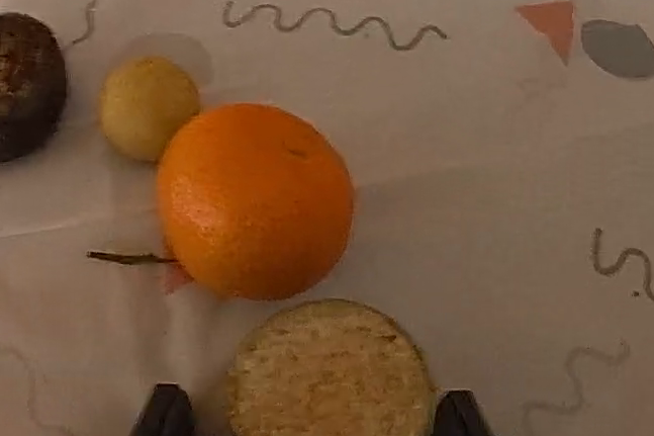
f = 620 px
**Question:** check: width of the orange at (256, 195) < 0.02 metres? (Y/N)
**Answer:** N

